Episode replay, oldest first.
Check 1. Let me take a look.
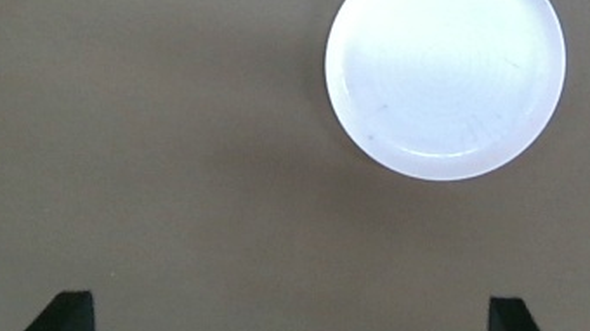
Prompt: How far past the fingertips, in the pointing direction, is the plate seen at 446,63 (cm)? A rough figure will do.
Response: Roughly 37 centimetres.

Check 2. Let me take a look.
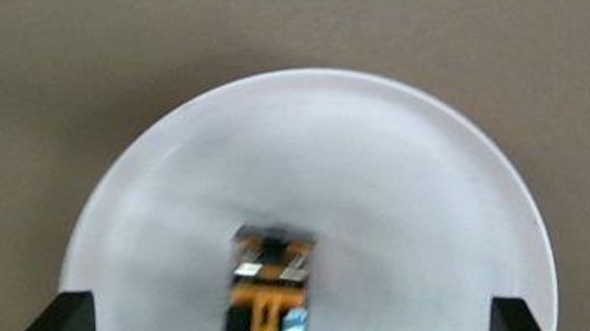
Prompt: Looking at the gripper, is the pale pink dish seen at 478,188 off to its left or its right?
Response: The answer is right.

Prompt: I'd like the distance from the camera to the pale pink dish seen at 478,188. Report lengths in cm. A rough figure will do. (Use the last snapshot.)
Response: Close to 25 centimetres.

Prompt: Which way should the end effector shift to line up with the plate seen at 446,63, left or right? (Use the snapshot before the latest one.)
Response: Pretty sure it's right.

